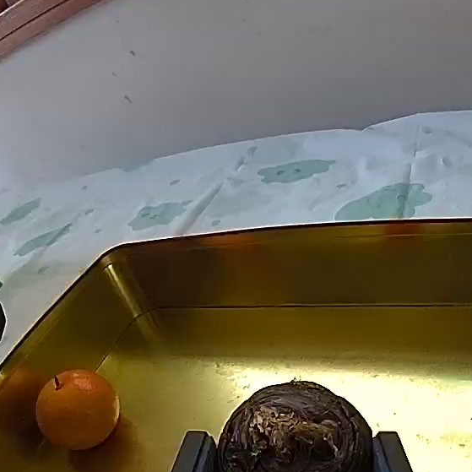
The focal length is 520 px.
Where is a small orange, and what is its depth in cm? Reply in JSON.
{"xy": [76, 404], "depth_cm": 22.0}
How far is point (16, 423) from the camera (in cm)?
22.7
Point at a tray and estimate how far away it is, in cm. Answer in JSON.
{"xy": [432, 324], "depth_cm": 23.7}
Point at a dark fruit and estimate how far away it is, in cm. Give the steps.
Pixel: (292, 447)
Opposite edges: (218, 460), (369, 454)
Span in pixels = √((369 - 218)² + (460 - 454)²) = 151 px
Physical span ≈ 3.4 cm
Distance from the camera = focal length · physical span / span in pixels = 520 · 3.4 / 151 = 11.7 cm
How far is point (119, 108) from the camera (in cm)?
70.3
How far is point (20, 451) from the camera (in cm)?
22.9
